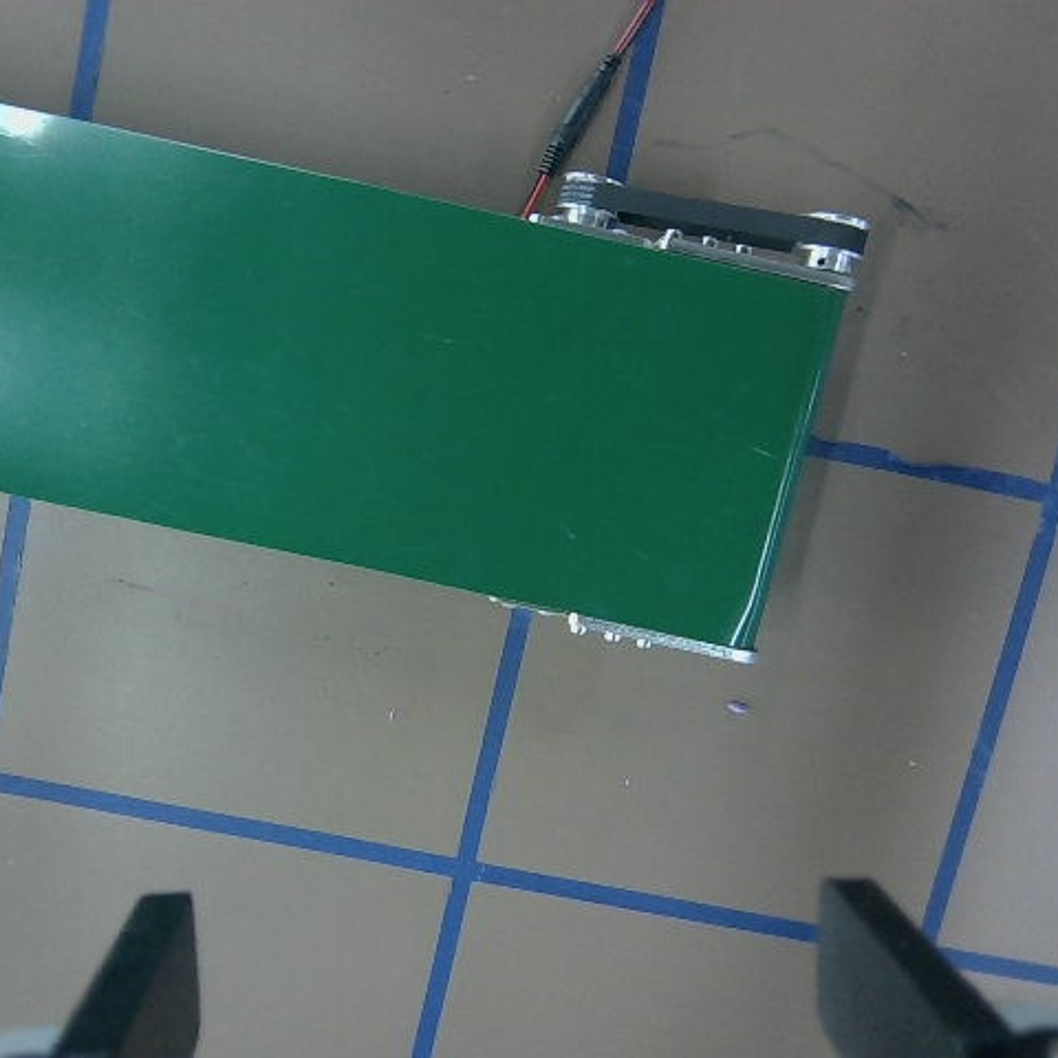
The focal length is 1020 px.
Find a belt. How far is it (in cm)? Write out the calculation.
Location: (265, 353)
Edges: (226, 538), (285, 168)
Size in pixels = √((285 − 226)² + (538 − 168)²) = 375 px
Physical size ≈ 14.6 cm
Depth = focal length × physical size / size in pixels = 1020 × 14.6 / 375 = 39.7 cm
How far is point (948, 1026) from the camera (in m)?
0.109
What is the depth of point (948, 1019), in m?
0.109
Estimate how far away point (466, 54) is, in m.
0.453
